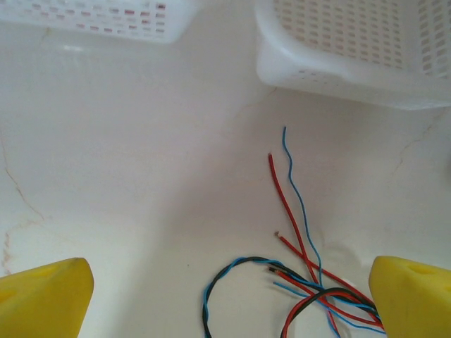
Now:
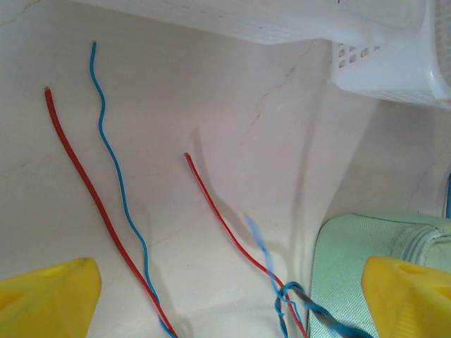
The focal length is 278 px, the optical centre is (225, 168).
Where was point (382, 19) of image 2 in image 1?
out of view
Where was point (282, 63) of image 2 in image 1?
[420, 124]
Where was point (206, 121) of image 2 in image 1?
[363, 163]
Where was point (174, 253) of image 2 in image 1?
[339, 254]
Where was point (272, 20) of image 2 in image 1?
[438, 100]
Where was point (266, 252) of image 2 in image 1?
hidden
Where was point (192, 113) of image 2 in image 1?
[354, 156]
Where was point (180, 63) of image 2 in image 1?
[347, 123]
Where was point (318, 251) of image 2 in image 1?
out of view
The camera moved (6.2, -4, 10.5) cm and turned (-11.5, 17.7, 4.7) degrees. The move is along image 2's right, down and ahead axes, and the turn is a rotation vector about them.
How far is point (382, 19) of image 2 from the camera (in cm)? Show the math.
Match in image 1: out of view, so can't triangulate
Depth ≈ 17.0 cm
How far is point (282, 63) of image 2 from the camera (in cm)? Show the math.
Match in image 1: (420, 124)
Lens distortion: small
With the camera's turn undone = (420, 124) rotated by (11.5, -17.7, -4.7) degrees = (313, 63)
Parallax in x = 313 - 282 = 31 px
Pixels from centre = 313 - 225 = 88 px
Depth = (focal length · move right - pixels from centre · move ahead) / parallax = (278 · 6.2 - 88 · 10.5) / 31 = (1723.6 - 924) / 31 = 799.6 / 31 = 25.8 cm
